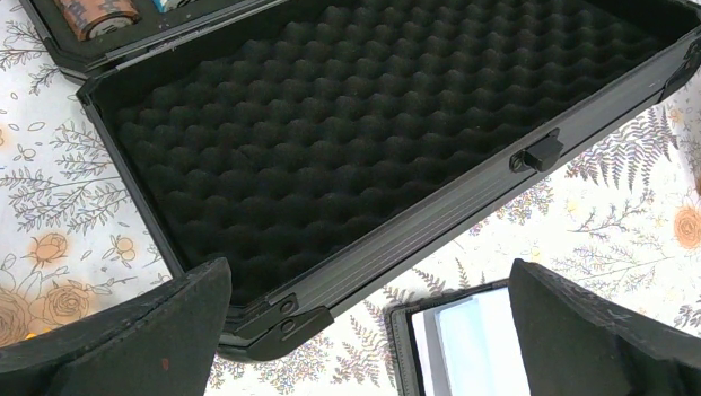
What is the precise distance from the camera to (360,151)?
262 mm

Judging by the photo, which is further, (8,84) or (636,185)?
(636,185)

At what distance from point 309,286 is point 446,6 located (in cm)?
25.7

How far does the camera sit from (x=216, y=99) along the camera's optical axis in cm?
30.8

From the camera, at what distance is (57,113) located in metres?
0.345

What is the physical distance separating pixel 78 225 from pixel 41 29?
12.5 centimetres

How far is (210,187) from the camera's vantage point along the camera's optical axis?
257mm

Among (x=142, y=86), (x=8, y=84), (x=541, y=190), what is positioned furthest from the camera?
(x=541, y=190)

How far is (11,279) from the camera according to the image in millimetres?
324

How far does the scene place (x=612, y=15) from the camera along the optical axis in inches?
12.60

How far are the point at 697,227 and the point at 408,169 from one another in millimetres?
420

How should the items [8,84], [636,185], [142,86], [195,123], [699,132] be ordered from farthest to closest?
[699,132]
[636,185]
[8,84]
[142,86]
[195,123]

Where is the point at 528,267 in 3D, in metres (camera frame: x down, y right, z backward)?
(0.020, 0.050, -0.132)

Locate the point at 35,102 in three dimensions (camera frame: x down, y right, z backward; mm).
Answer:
(-65, -214, -342)

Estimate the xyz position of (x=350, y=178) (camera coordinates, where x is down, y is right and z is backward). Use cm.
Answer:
(-1.0, 0.0, -25.0)

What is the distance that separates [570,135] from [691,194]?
1.170ft

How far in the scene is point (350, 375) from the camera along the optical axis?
0.374m

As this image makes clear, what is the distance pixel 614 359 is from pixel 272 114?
24.4cm

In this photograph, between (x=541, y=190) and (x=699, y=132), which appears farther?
(x=699, y=132)

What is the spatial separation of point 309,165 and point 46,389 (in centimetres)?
20.0

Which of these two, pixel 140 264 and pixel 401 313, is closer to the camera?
pixel 140 264

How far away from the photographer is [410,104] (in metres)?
0.285

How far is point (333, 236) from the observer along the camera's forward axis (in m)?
0.229
